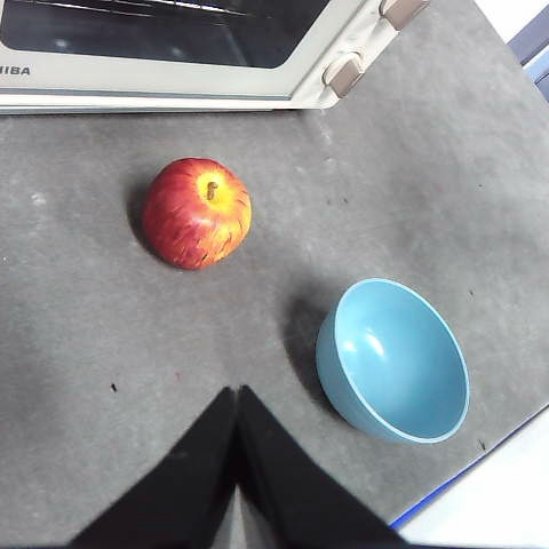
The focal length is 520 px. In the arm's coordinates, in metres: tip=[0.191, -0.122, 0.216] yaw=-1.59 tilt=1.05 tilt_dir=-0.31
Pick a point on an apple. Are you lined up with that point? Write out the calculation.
Apple: at (197, 212)
Going straight down, the gripper lands at: (72, 538)
Gap right in the image ≈ 0.034 m
Gap up in the image ≈ 0.182 m
Image right, in the arm's axes = (cos(yaw), sin(yaw)) = (cos(-1.59), sin(-1.59)) = (-0.019, -1.000)
Image up, in the arm's axes = (-sin(yaw), cos(yaw)) = (1.000, -0.019)
Move = gap right · image right + gap up · image up = 0.034 · (-0.019, -1.000) + 0.182 · (1.000, -0.019) = (0.181, -0.037) m
New position = tip + move = (0.191, -0.122) + (0.181, -0.037) = (0.372, -0.159) m
Length of the move = √(0.181² + (-0.037)²) = 0.185 m
Lined up (within 0.02 m)? 0.185 ≥ 0.02, so no
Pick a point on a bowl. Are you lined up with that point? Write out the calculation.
Bowl: at (392, 372)
Going straight down, the gripper lands at: (72, 538)
Gap right in the image ≈ 0.231 m
Gap up in the image ≈ 0.133 m
Image right, in the arm's axes = (cos(yaw), sin(yaw)) = (cos(-1.59), sin(-1.59)) = (-0.019, -1.000)
Image up, in the arm's axes = (-sin(yaw), cos(yaw)) = (1.000, -0.019)
Move = gap right · image right + gap up · image up = 0.231 · (-0.019, -1.000) + 0.133 · (1.000, -0.019) = (0.129, -0.234) m
New position = tip + move = (0.191, -0.122) + (0.129, -0.234) = (0.320, -0.356) m
Length of the move = √(0.129² + (-0.234)²) = 0.267 m
Lined up (within 0.02 m)? 0.267 ≥ 0.02, so no
